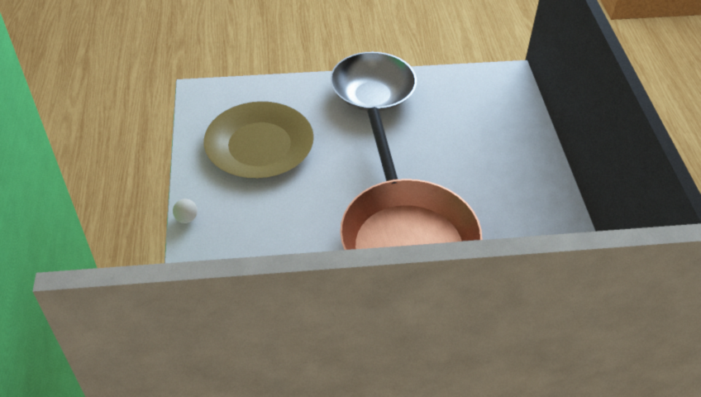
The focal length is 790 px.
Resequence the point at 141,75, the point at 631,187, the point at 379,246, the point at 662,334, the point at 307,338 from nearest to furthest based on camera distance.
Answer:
the point at 307,338 < the point at 662,334 < the point at 631,187 < the point at 379,246 < the point at 141,75

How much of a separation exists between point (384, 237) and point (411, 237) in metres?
0.046

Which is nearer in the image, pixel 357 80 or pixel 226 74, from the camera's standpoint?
pixel 357 80

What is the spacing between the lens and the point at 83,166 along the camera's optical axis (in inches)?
105.70

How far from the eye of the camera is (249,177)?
143.8cm

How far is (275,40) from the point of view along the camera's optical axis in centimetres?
316.4

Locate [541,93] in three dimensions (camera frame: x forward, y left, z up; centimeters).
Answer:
(163.2, -39.6, 21.9)

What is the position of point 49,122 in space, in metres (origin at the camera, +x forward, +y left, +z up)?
(2.825, 1.084, 0.272)

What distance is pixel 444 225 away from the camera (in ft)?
4.561

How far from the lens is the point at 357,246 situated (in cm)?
135.5

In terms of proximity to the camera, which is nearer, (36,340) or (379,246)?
(379,246)

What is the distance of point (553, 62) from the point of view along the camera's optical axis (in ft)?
5.072

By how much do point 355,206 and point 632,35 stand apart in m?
2.283

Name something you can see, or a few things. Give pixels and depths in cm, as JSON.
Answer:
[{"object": "bowl", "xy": [373, 80], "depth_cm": 164.7}]

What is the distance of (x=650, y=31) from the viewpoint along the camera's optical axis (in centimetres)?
324.0

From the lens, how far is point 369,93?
63.84 inches

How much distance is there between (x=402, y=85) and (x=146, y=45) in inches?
70.90

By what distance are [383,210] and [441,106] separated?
313 mm
